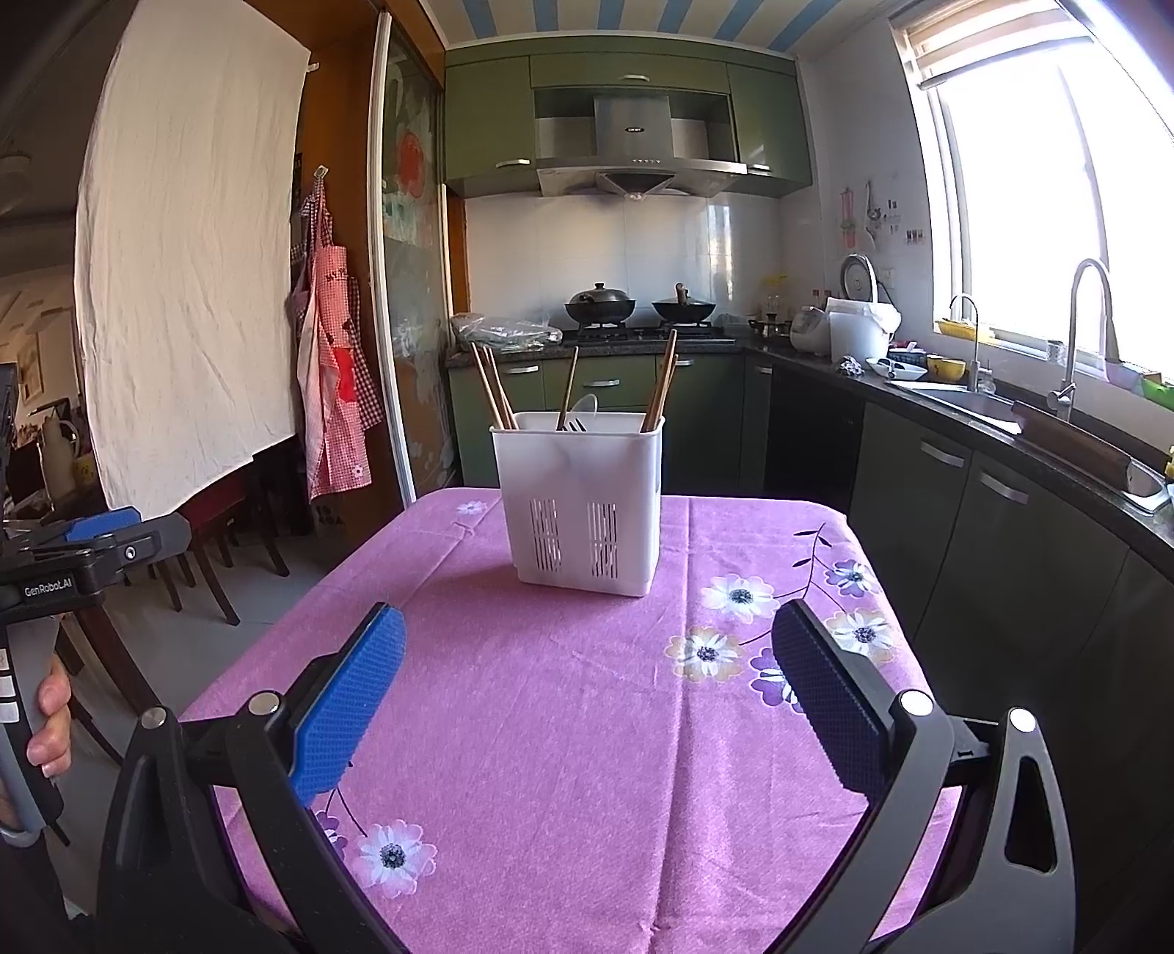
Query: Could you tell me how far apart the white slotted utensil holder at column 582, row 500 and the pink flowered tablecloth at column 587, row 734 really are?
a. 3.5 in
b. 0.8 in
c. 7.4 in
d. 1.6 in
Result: c
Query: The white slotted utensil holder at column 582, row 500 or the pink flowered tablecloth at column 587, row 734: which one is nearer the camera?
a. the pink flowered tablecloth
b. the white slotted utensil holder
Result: a
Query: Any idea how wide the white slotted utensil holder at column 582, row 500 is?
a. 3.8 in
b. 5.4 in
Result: b
